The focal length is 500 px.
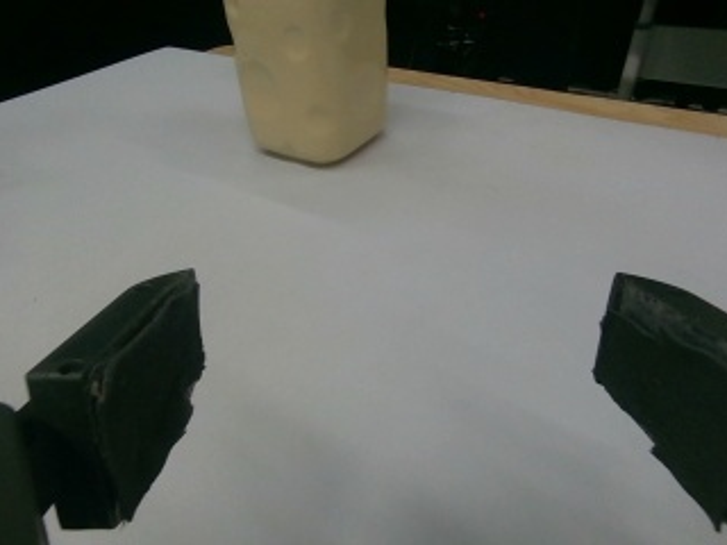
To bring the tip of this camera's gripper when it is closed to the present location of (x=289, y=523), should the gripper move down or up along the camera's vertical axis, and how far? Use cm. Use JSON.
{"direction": "down", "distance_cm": 7.2}

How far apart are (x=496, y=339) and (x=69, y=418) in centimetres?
17.5

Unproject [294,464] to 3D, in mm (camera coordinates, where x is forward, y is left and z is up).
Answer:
(169, 24, -66)

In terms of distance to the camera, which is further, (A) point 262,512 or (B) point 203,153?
(B) point 203,153

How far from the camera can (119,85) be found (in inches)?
19.96

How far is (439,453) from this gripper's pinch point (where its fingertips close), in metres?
0.082

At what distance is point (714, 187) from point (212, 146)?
33.5 centimetres

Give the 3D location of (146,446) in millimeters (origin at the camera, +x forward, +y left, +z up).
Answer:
(71, 32, -26)

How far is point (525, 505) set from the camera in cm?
15.5

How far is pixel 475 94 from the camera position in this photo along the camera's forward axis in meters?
0.479

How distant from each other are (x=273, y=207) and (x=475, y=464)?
19.4cm

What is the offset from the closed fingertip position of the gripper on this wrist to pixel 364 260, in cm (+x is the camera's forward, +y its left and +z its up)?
(14.2, 0.5, 1.3)

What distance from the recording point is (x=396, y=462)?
0.551 feet

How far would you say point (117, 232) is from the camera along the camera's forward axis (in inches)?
11.30

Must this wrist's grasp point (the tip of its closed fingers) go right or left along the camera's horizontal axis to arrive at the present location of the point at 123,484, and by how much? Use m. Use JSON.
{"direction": "left", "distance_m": 0.038}

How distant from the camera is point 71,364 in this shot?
0.062m

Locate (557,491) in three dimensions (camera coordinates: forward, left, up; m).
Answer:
(0.158, -0.062, -0.070)

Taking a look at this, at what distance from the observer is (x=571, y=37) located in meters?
1.535

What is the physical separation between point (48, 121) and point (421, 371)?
428 millimetres

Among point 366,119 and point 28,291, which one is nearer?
point 28,291

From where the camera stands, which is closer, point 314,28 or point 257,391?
point 257,391

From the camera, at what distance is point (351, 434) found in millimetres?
177

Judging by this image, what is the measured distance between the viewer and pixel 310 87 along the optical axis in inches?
11.72

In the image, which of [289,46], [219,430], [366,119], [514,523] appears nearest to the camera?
[514,523]

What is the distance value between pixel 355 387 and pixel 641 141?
281 millimetres

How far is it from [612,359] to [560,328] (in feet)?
0.412

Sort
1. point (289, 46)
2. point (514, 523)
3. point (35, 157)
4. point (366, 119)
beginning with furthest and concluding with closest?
point (35, 157) > point (366, 119) > point (289, 46) > point (514, 523)
